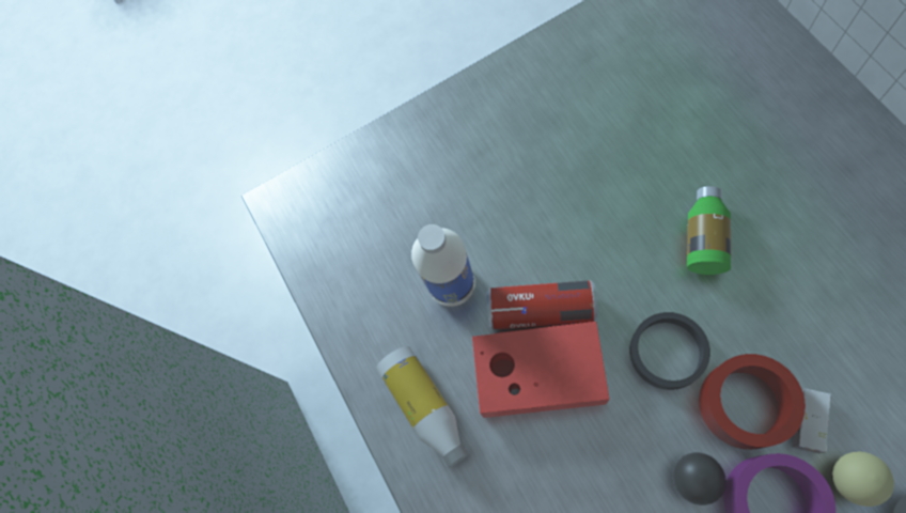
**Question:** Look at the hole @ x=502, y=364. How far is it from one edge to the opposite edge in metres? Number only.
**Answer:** 0.03

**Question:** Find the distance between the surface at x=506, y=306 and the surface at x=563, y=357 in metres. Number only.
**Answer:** 0.09

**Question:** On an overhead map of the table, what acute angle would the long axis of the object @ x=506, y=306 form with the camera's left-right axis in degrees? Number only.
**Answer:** 2

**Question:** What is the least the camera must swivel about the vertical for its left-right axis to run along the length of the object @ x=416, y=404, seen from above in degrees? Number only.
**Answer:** 57

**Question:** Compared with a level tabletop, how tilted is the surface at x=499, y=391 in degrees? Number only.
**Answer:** 0

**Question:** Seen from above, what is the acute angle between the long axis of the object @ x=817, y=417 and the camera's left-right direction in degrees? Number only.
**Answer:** 75

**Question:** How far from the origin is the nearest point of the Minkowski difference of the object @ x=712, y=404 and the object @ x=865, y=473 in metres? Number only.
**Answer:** 0.05

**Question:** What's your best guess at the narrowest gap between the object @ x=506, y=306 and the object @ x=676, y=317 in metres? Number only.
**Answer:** 0.05

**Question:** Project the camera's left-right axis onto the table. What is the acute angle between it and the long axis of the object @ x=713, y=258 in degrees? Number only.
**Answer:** 82

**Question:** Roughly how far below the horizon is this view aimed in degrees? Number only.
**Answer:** 69

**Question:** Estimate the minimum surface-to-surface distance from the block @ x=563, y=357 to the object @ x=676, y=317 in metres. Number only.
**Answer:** 0.04

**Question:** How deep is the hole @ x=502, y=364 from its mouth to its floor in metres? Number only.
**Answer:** 0.05

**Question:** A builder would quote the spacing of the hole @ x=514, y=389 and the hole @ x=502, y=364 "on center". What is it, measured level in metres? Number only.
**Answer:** 0.03

